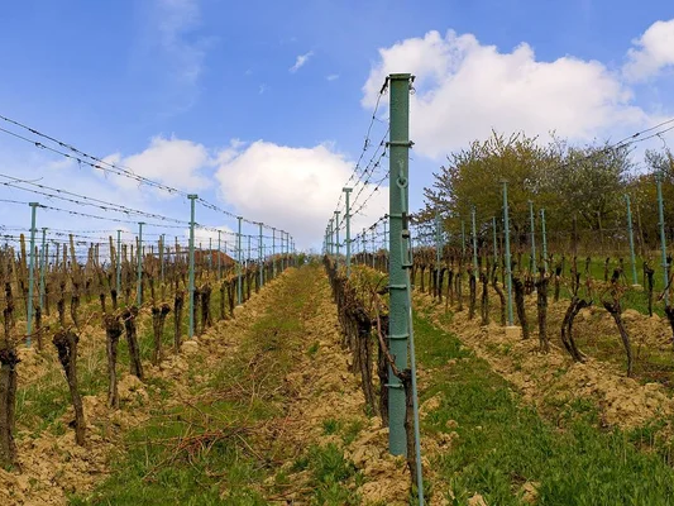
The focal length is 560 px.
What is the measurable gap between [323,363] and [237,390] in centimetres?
223

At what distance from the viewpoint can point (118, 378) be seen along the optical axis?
28.4 feet

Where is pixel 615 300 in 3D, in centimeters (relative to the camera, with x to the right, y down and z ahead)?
(378, 64, 763)

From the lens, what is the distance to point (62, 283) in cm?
1803

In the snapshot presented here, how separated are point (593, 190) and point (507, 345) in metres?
29.8

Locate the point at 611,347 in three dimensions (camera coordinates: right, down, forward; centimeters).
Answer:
(484, 166, 992)

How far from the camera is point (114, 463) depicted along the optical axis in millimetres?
5914

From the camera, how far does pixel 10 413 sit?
5395 millimetres

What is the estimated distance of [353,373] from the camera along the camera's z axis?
9013mm

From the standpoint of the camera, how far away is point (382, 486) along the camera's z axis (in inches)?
181

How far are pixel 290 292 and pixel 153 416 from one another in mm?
20128

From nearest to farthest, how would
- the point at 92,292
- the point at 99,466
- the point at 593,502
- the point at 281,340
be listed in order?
the point at 593,502 → the point at 99,466 → the point at 281,340 → the point at 92,292

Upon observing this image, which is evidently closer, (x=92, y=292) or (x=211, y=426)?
(x=211, y=426)

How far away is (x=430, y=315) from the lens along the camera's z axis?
16668mm

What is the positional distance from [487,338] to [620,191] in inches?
1196

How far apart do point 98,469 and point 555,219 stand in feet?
116

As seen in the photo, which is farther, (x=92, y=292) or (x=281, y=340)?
(x=92, y=292)

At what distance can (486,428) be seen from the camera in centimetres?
599

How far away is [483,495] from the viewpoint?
4.24 m

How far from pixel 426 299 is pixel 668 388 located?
13.0 m

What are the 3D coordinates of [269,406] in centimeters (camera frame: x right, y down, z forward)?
(-95, 217, 786)

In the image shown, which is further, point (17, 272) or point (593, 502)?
point (17, 272)

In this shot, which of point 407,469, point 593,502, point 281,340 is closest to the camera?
point 593,502
